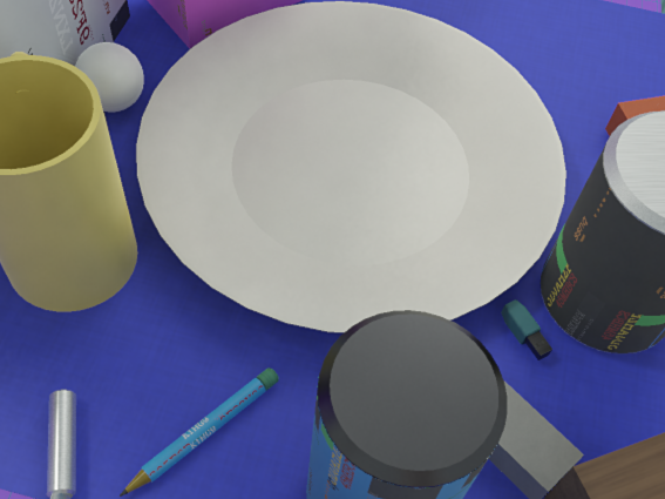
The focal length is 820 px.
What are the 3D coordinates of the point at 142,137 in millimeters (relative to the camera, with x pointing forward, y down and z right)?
(463, -62, -106)

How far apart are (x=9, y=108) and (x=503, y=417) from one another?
0.873 ft

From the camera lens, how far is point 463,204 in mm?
473

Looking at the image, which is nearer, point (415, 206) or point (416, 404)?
point (416, 404)

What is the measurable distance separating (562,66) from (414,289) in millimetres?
215

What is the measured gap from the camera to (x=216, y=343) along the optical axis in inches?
16.47

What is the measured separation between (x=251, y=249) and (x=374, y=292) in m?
0.071

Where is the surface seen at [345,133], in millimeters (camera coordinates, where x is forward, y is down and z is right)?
(498, -70, 8)

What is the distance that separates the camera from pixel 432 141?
0.499m

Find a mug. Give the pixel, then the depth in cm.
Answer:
[49, 204], 35.3 cm

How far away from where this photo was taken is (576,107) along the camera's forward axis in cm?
52.8

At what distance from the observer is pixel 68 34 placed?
1.557 ft

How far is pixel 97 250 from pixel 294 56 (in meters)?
0.198

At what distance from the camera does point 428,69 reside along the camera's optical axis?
523 mm

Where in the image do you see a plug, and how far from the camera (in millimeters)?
(526,329), 420 millimeters

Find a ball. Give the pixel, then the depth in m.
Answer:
[113,74], 0.471 m

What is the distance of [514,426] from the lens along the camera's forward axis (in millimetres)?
380

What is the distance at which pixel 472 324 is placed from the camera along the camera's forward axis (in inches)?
17.06

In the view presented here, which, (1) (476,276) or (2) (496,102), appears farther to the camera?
(2) (496,102)

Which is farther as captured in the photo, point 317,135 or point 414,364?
point 317,135
